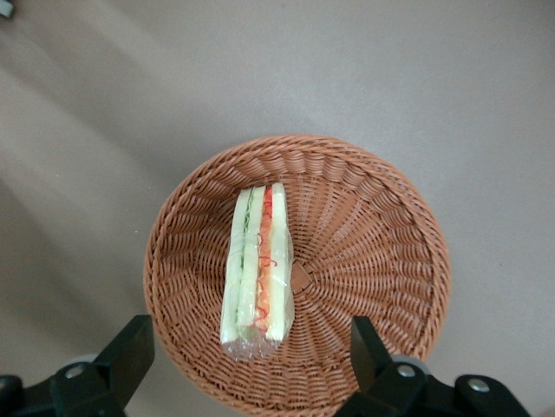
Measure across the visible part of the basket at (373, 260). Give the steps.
Physical span ~ 29.0 cm
Edge pixels: (165, 349), (420, 197)
Span in the image = sqrt((420 - 165)**2 + (349 - 197)**2) = 297 px
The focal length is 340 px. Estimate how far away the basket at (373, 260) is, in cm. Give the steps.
Distance = focal length * physical span / span in the image = 340 * 29.0 / 297 = 33.2 cm
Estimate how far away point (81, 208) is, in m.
0.374
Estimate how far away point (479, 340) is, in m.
0.383
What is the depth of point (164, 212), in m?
0.316
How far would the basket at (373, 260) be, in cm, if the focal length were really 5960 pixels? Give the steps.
Distance = focal length * physical span / span in the image = 5960 * 29.0 / 297 = 582.0 cm
